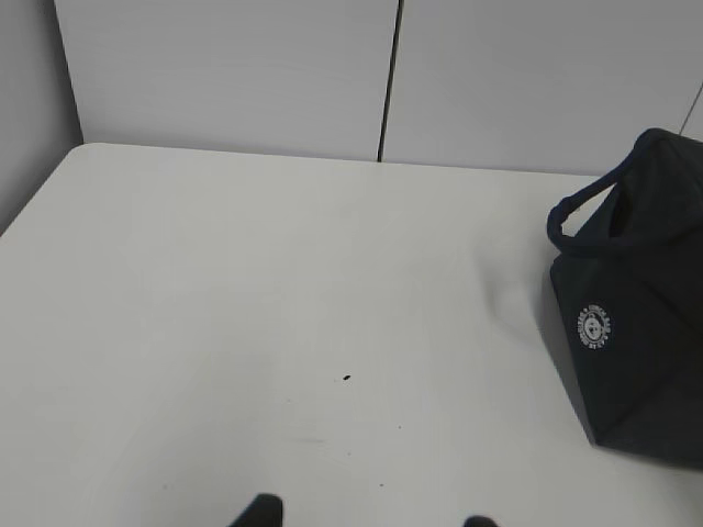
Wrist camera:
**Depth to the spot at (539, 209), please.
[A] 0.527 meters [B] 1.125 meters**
[A] 0.527 meters

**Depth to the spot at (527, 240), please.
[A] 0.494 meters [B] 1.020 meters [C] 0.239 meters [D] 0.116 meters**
[A] 0.494 meters

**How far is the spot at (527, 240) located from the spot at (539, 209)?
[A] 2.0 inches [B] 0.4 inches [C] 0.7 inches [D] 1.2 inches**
[A] 2.0 inches

